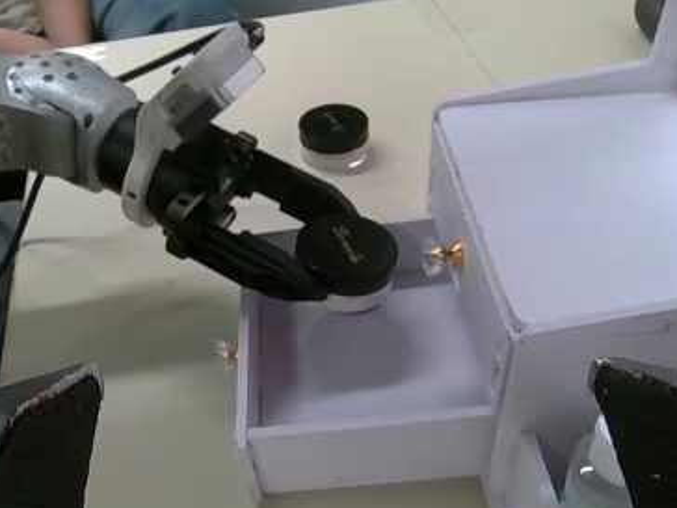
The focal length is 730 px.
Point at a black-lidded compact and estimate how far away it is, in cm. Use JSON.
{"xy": [346, 250], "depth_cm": 37.1}
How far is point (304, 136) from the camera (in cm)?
54.3
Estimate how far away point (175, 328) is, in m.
0.445
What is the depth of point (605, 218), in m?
0.304
